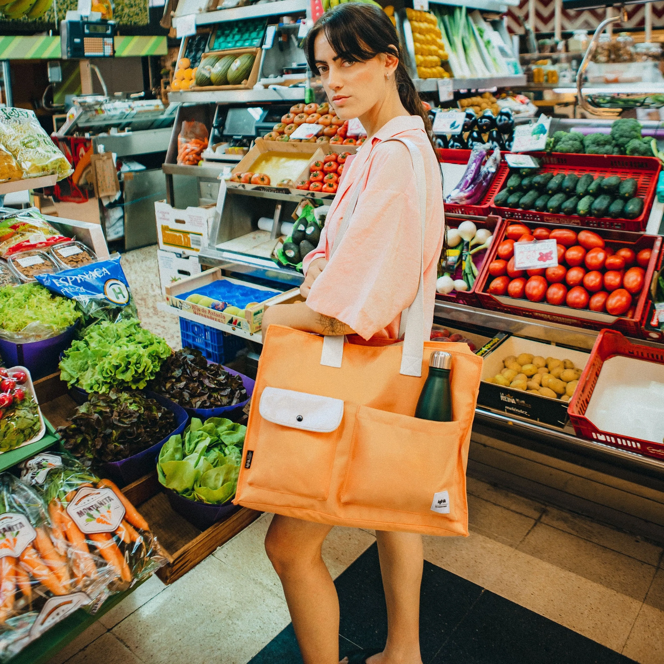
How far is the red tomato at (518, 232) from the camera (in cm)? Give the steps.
Edges: (505, 232), (531, 232)
Real span: about 13.0 cm
Apparent span = 531 - 505 = 26 px
Focal length: about 550 px
Depth = focal length * real span / apparent span = 550 * 13.0 / 26 = 275.0 cm
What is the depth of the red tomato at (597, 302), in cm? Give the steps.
Edges: (600, 290), (595, 311)
Real span: about 9.5 cm
Apparent span = sqrt((600 - 595)^2 + (311 - 290)^2) = 22 px
Depth = focal length * real span / apparent span = 550 * 9.5 / 22 = 237.5 cm
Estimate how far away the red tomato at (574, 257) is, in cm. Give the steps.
Edges: (564, 255), (585, 255)
Real span: about 9.9 cm
Apparent span = 585 - 564 = 21 px
Depth = focal length * real span / apparent span = 550 * 9.9 / 21 = 259.3 cm
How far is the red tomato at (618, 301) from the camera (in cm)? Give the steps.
Edges: (618, 288), (618, 315)
Real span: about 11.4 cm
Apparent span = 315 - 288 = 27 px
Depth = focal length * real span / apparent span = 550 * 11.4 / 27 = 232.2 cm
